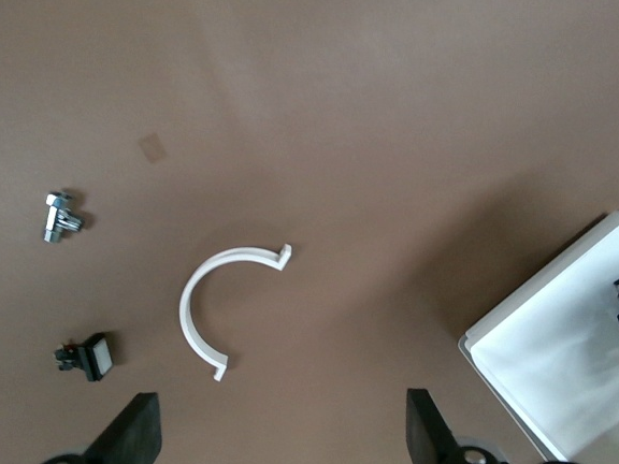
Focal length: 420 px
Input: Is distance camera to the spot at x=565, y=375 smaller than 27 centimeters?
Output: nope
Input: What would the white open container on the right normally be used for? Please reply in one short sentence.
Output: It is normally used for holding or storing things.
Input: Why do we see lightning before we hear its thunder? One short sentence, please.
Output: Light travels much faster than sound, so the flash reaches us first.
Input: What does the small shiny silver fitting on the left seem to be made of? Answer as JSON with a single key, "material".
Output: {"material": "metal"}
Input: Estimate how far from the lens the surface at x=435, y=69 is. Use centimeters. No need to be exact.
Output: The surface at x=435, y=69 sits about 47 centimeters away.
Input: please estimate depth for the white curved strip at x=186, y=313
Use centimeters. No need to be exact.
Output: 50 centimeters from the camera.
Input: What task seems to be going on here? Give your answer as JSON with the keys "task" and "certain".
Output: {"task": "possibly picking up small parts from the surface, perhaps to put them in the container", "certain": false}
